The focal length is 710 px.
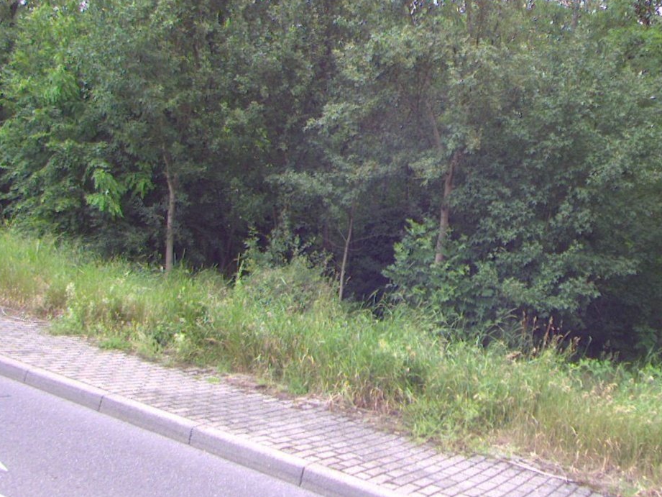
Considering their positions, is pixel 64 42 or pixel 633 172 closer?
pixel 633 172

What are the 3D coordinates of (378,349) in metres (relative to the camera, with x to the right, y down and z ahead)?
(0.44, 0.88, 6.41)

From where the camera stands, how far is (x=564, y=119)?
32.5 feet

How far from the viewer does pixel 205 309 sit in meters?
7.39

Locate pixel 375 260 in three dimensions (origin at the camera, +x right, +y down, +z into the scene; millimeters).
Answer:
(1283, 325, 19631)

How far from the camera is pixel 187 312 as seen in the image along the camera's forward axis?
24.8 ft

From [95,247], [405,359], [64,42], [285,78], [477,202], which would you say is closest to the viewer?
[405,359]

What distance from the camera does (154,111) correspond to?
13227mm

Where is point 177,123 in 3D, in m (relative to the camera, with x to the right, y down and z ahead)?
(-3.49, -2.77, 16.83)

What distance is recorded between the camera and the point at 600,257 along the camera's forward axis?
10.2 m

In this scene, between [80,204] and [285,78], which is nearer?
[285,78]

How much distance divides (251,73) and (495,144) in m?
5.23

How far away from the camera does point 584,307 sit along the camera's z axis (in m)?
10.1

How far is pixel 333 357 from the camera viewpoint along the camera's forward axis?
21.3 feet

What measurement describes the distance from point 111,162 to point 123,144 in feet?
1.41

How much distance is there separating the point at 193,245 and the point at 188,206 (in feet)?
3.37

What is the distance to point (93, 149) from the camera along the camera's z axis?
15.3 metres

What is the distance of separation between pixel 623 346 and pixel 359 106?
6.61m

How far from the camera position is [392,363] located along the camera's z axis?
6025mm

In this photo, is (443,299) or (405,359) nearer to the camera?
(405,359)

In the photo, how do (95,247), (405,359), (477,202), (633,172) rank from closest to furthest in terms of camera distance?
(405,359)
(633,172)
(477,202)
(95,247)

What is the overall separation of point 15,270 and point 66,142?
5626 mm

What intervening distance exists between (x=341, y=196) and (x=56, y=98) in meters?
6.79
